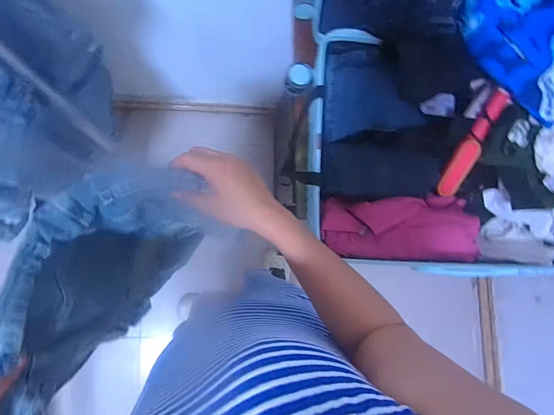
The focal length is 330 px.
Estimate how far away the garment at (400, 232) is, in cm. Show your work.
Edges: (321, 228), (479, 228)
True size ≈ 30.5 cm
Size in pixels = 479 - 321 = 158 px
Distance from the camera = focal length · true size / size in pixels = 330 · 30.5 / 158 = 63.7 cm
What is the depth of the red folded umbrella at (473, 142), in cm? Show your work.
Edges: (507, 93), (439, 195)
True size ≈ 25.5 cm
Size in pixels = √((507 - 439)² + (195 - 93)²) = 123 px
Distance from the camera = focal length · true size / size in pixels = 330 · 25.5 / 123 = 68.4 cm
